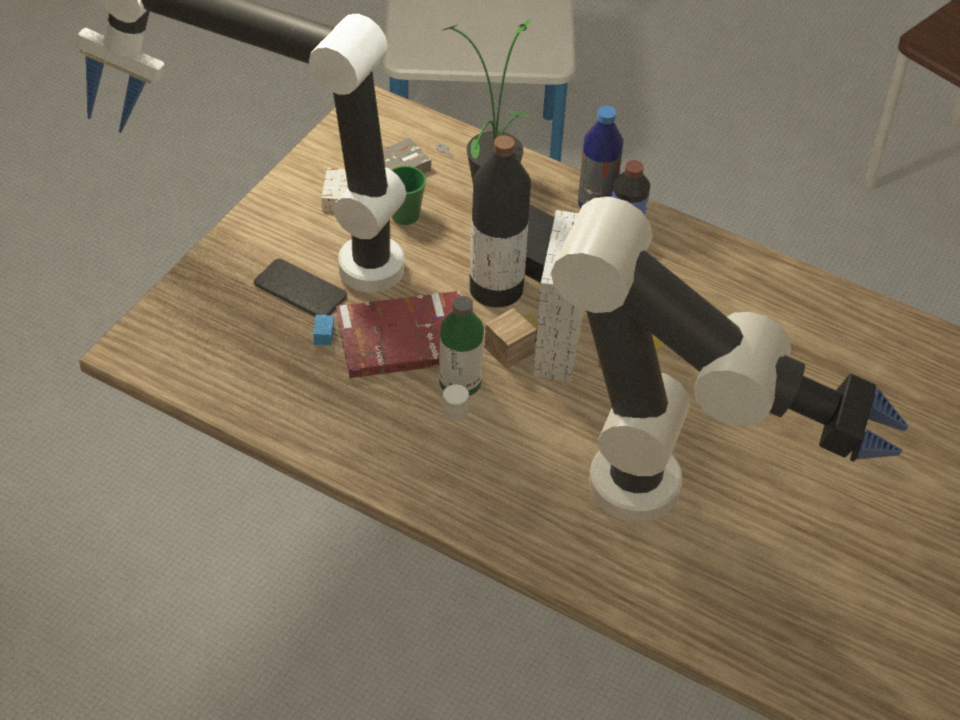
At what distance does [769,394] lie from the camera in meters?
2.19

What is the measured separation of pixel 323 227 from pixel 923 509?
106.8 cm

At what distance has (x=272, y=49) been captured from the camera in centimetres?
254.7

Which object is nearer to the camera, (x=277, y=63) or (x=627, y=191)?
(x=627, y=191)

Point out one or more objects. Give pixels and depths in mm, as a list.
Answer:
- bottle [499, 227]: 2625 mm
- phone [300, 288]: 2761 mm

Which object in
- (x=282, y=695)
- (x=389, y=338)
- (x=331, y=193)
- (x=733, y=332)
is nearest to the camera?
(x=733, y=332)

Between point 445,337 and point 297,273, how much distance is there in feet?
1.17

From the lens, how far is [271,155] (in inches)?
172.52

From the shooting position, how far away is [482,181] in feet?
8.49

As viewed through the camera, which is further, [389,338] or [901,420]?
[389,338]

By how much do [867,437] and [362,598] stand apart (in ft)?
4.96

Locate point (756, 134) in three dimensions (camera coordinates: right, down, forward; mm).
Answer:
(721, -588, 4495)

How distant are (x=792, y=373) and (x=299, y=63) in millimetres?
2695

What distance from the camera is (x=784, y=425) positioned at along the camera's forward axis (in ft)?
8.57

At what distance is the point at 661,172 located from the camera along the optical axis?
14.388 ft

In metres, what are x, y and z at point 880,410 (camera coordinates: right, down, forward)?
(0.525, 0.066, 2.256)

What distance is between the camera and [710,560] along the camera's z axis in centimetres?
244.3

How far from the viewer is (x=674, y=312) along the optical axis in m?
2.19
